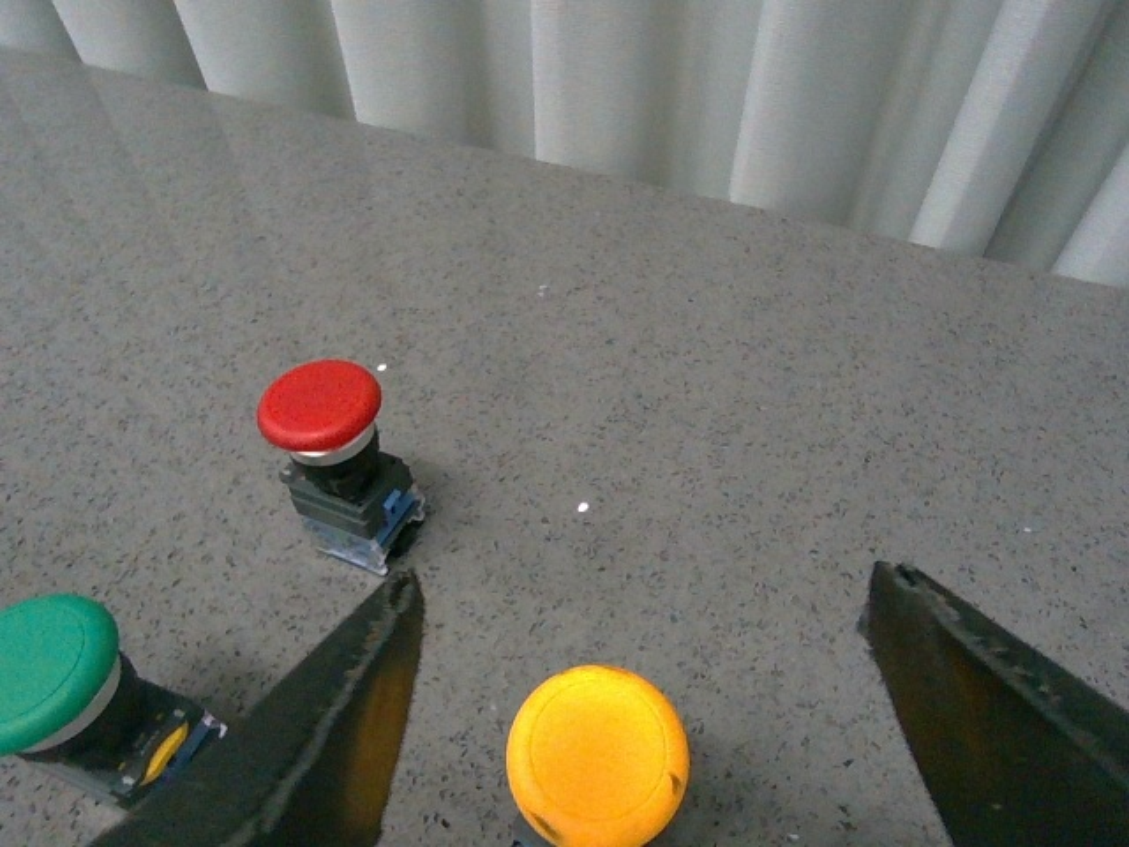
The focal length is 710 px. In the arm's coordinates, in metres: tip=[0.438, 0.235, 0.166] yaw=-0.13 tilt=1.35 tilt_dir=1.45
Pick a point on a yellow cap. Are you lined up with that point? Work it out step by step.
Yellow cap: pixel (597, 757)
Where the gripper would land if lowered straight down: (612, 768)
Error right in the image ≈ -0.003 m
Error up in the image ≈ 0.003 m
Image right, in the arm's axes = (cos(yaw), sin(yaw)) = (cos(-0.13), sin(-0.13)) = (0.992, -0.130)
Image up, in the arm's axes = (-sin(yaw), cos(yaw)) = (0.130, 0.992)
Move = error right × image right + error up × image up = -0.003 × (0.992, -0.130) + 0.003 × (0.130, 0.992) = (-0.003, 0.003) m
Goal = tip + move = (0.438, 0.235) + (-0.003, 0.003) = (0.435, 0.238) m
Distance to move = √((-0.003)² + 0.003²) = 0.004 m
Lined up (within 0.02 m)? 0.004 < 0.02, so yes
